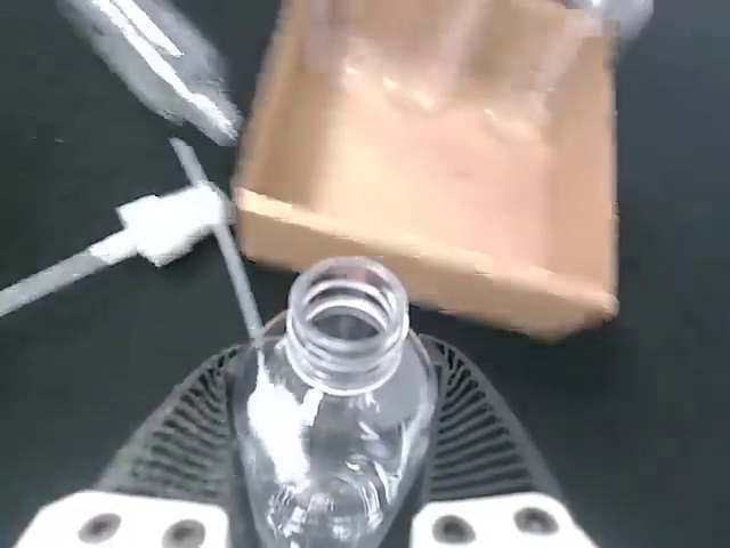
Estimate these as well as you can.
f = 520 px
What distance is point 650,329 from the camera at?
Somewhere near 25.4 centimetres.
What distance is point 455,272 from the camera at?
Somewhere near 19.9 centimetres.
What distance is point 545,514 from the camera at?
Somewhere near 7.6 centimetres.
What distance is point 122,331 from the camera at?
Somewhere near 21.3 centimetres.
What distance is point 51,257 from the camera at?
Somewhere near 21.6 centimetres.
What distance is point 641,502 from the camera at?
Somewhere near 22.8 centimetres.
